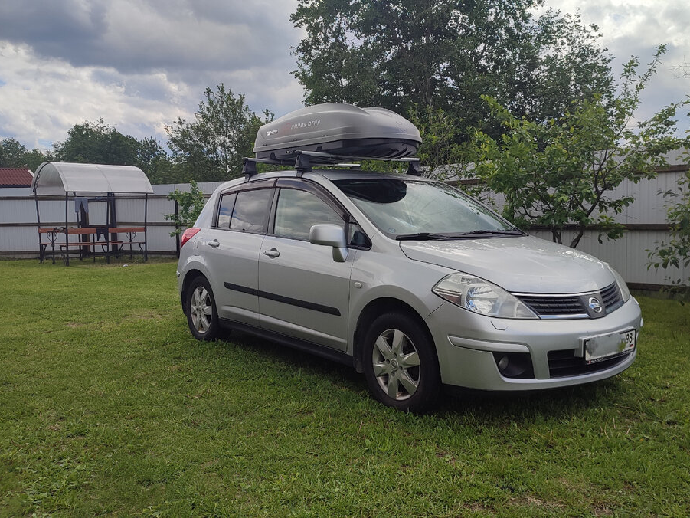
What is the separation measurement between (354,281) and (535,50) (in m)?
20.5

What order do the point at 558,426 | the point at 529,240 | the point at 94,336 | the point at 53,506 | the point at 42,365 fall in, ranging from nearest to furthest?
1. the point at 53,506
2. the point at 558,426
3. the point at 529,240
4. the point at 42,365
5. the point at 94,336

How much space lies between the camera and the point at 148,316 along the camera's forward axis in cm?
723

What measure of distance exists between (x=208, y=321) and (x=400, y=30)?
19.0 meters

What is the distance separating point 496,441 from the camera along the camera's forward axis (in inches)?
126

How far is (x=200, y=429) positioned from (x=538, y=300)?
214cm

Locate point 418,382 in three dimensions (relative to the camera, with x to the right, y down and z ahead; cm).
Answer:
(45, 75, 347)

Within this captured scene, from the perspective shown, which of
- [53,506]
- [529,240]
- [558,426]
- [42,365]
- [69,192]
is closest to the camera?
[53,506]

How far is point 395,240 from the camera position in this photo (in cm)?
380

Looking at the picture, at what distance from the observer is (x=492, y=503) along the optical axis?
2.57 m

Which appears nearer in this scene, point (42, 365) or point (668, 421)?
point (668, 421)

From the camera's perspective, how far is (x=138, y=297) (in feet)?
28.8

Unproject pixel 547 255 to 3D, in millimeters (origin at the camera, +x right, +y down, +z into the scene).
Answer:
(1331, -23, 3721)

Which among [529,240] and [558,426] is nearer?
[558,426]

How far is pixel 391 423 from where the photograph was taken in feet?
11.4

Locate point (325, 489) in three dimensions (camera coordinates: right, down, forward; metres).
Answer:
(-0.09, 1.08, 2.73)

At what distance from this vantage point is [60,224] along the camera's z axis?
16703 mm

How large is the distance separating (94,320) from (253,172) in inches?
119

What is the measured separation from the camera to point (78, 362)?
5140mm

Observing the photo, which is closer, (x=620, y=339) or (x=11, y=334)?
(x=620, y=339)

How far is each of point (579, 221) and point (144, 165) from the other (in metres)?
62.6

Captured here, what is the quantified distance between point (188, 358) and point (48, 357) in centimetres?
127

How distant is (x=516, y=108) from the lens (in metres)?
21.5
